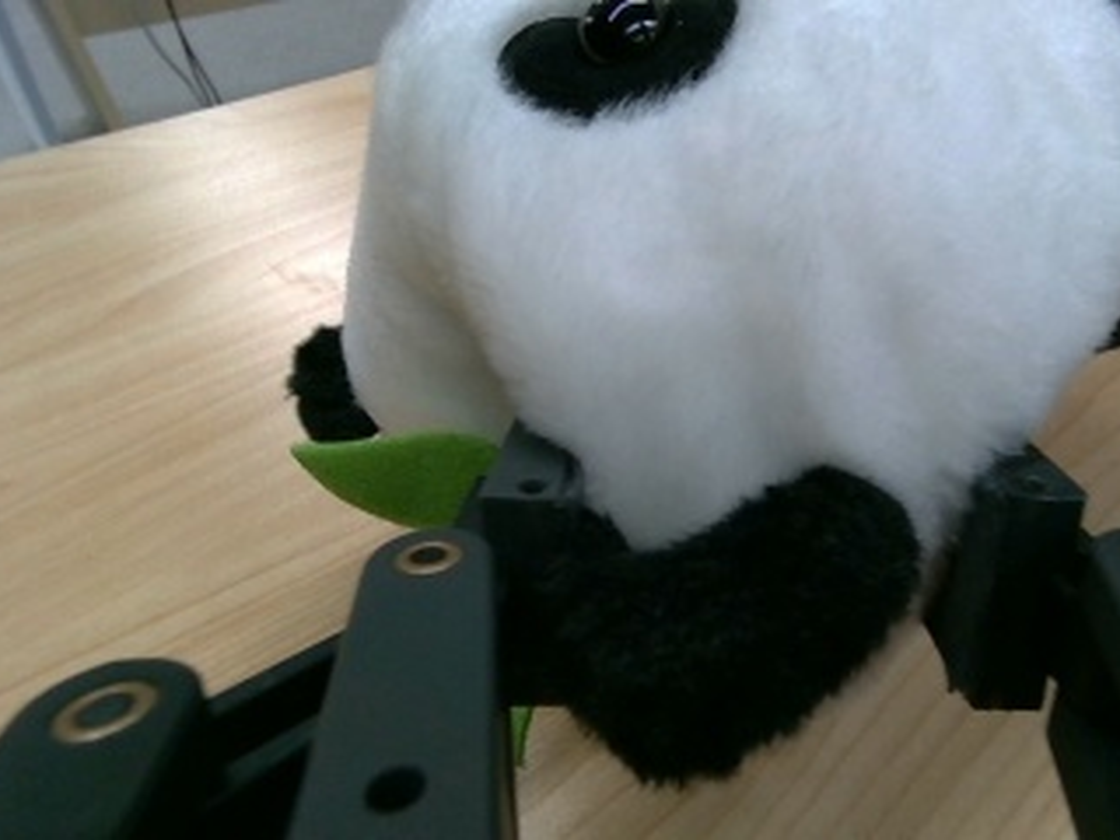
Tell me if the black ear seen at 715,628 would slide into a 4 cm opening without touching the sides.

Yes

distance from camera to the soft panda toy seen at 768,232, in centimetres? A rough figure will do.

9 cm

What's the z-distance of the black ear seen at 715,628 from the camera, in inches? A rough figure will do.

4 in

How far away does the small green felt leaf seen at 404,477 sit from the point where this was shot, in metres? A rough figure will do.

0.13 m

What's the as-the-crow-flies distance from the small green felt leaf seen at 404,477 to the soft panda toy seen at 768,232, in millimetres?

78 mm

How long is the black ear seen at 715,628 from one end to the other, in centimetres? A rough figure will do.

4 cm

